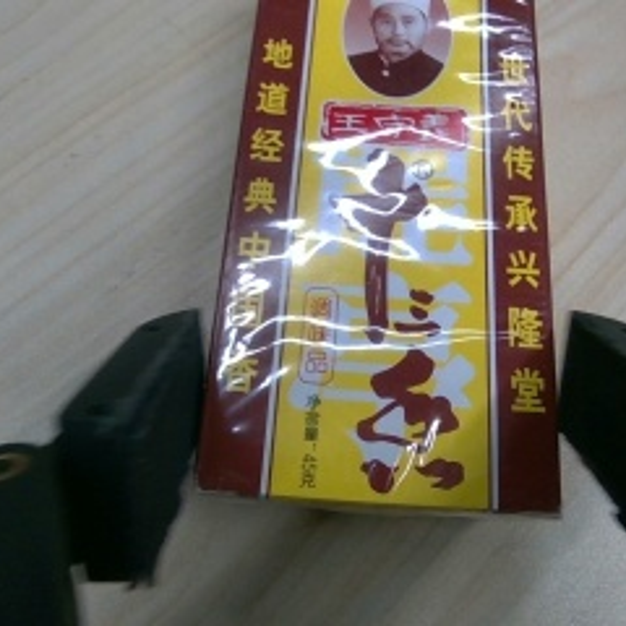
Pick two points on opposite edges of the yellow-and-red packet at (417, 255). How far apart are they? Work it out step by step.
Actual size ≈ 5.8 cm
Endpoints: (225, 255), (546, 255)
Size in pixels = 546 − 225 = 321 px
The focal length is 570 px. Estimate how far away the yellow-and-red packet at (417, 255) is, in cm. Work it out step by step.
Distance from the camera = focal length × actual size ÷ size in pixels = 570 × 5.8 ÷ 321 = 10.3 cm
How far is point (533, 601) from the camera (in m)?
0.108
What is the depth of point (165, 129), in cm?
13.8
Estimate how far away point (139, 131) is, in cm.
13.7
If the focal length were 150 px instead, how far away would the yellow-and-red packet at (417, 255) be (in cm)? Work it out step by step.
Distance from the camera = focal length × actual size ÷ size in pixels = 150 × 5.8 ÷ 321 = 2.7 cm
